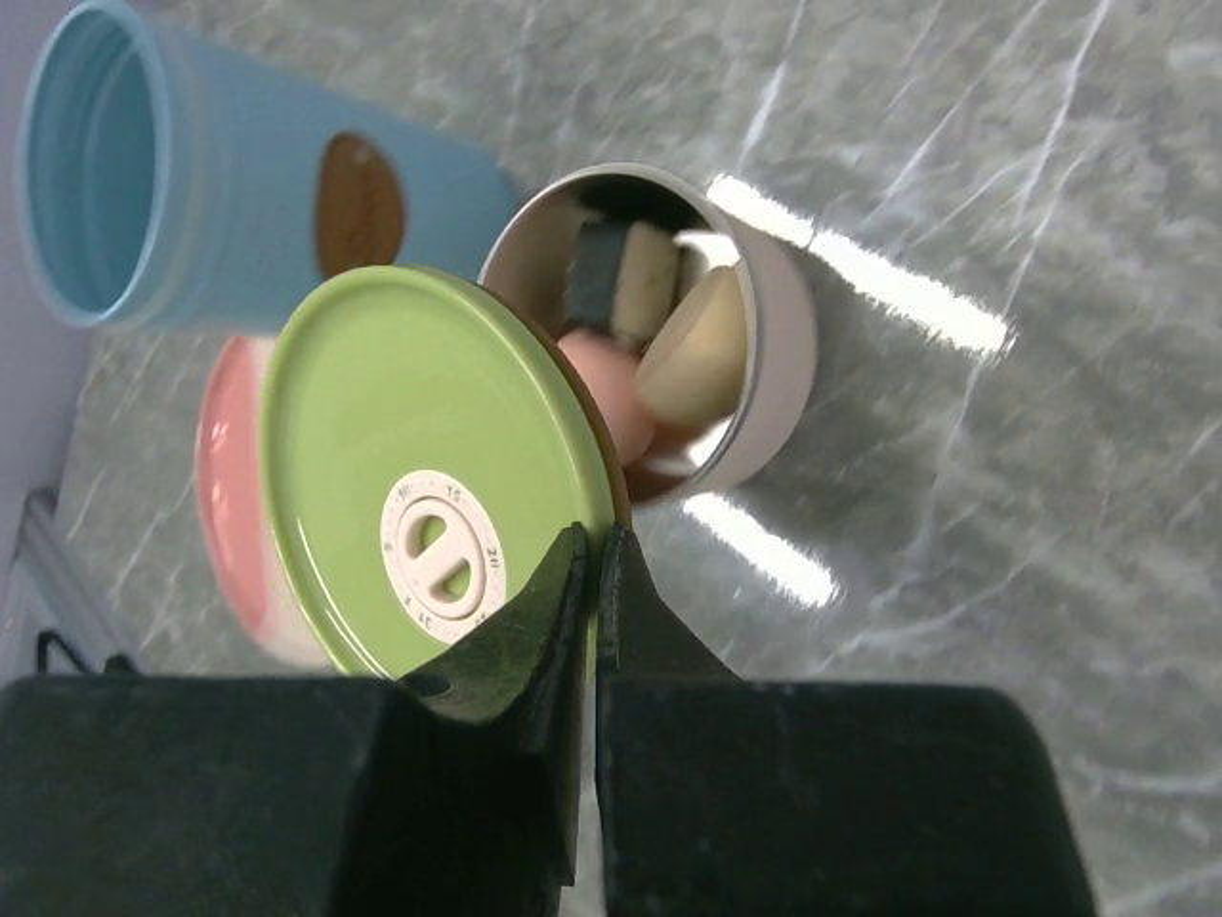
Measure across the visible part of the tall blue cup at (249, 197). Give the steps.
Physical size ≈ 9.5 cm
Edge pixels: (197, 327), (298, 80)
Size in the image = √((298 − 197)² + (327 − 80)²) = 267 px
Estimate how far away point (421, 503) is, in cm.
17.7
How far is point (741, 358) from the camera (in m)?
0.23
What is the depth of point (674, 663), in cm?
8.3
